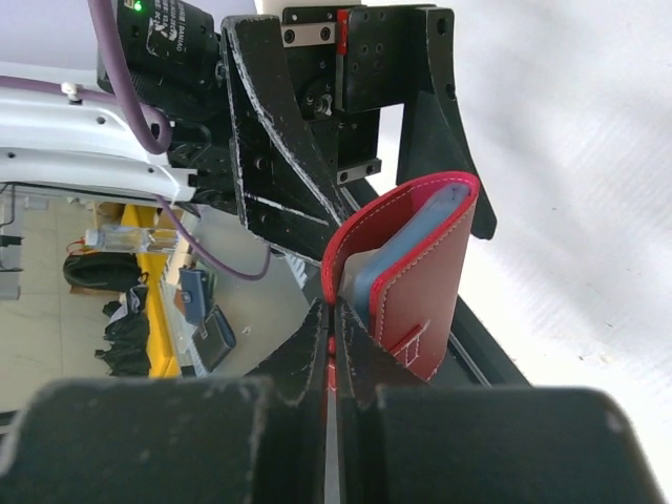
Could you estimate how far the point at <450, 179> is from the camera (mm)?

162

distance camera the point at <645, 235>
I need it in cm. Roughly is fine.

24

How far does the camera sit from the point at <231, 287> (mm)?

677

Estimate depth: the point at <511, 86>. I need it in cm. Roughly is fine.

31

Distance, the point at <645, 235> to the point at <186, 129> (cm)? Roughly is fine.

31

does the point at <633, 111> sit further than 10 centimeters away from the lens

yes

